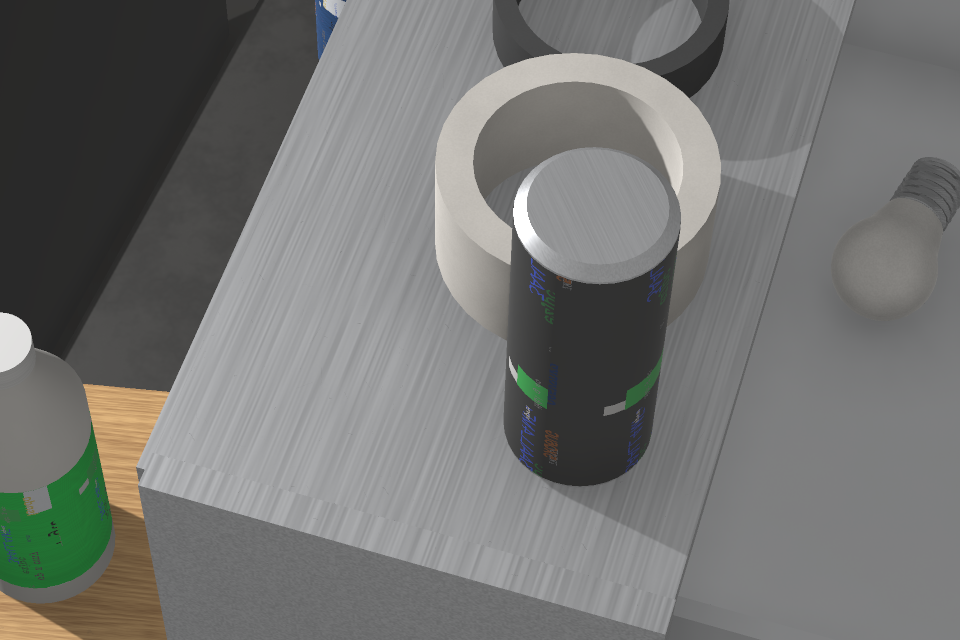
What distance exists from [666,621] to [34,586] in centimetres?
39.0

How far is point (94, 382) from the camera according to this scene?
1.23m

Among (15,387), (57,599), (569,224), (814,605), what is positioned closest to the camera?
(569,224)

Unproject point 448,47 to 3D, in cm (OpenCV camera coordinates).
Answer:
(-1.3, -10.8, 100.1)

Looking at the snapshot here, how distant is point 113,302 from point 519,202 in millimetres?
500

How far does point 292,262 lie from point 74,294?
4.037ft

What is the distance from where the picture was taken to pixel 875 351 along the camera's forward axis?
102.0 centimetres

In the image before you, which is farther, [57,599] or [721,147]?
[57,599]

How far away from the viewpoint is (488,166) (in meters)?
0.94

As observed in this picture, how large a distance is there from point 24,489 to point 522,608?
0.954 ft

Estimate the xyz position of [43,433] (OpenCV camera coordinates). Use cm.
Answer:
(-18.3, 4.8, 105.8)

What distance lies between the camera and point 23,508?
1.08m

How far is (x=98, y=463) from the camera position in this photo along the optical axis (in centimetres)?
111.6

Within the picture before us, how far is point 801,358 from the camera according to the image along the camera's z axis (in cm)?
101.8

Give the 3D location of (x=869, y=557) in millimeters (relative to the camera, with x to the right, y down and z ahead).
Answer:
(150, 91, 967)

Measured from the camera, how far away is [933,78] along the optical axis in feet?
3.61

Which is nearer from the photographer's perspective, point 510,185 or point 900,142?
point 510,185

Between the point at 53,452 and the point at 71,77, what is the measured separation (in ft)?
3.16

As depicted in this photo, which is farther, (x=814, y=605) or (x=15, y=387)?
(x=15, y=387)

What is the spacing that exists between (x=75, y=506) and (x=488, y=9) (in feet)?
0.95

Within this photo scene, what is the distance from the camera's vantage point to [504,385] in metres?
0.91

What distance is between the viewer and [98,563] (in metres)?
1.16

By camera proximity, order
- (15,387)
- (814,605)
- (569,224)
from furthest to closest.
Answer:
(15,387)
(814,605)
(569,224)
